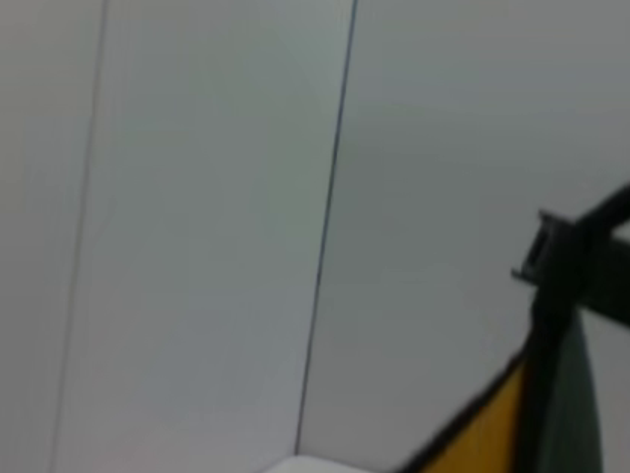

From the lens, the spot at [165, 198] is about 25.8 inches away.
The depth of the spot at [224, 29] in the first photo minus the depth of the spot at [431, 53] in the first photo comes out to -7.7 inches.
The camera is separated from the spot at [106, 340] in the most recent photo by 24.3 inches.
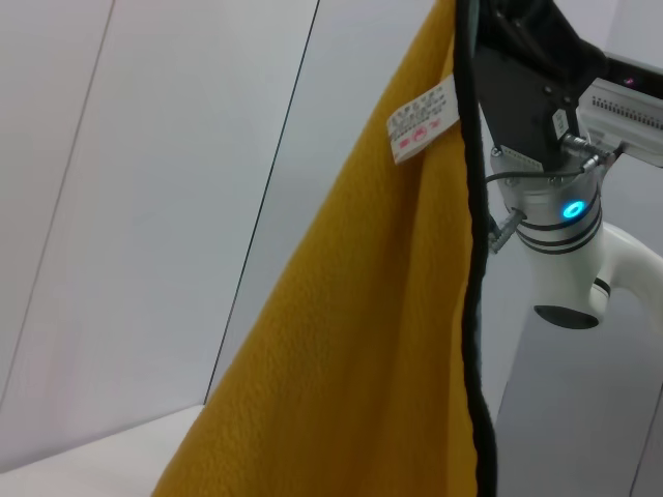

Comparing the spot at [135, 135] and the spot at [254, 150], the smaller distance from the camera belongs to the spot at [135, 135].
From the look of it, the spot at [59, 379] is 22.7 inches from the camera.
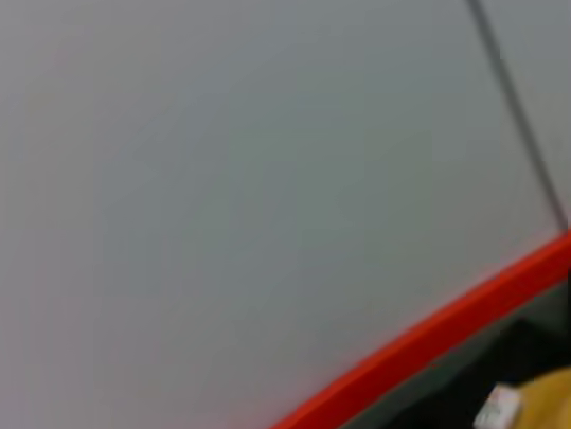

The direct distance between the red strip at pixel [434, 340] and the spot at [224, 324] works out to 6.3 inches.
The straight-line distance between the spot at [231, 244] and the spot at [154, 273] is 2.1 inches.
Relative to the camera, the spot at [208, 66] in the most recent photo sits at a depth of 15.5 inches.
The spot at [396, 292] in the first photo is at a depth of 35.7 inches.
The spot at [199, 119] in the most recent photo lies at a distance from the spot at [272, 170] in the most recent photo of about 2.3 inches.
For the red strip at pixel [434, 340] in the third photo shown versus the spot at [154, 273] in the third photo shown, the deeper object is the red strip at pixel [434, 340] in the third photo shown.
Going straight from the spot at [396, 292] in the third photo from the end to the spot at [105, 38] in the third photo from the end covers 17.4 inches.
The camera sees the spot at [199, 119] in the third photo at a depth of 15.7 inches.
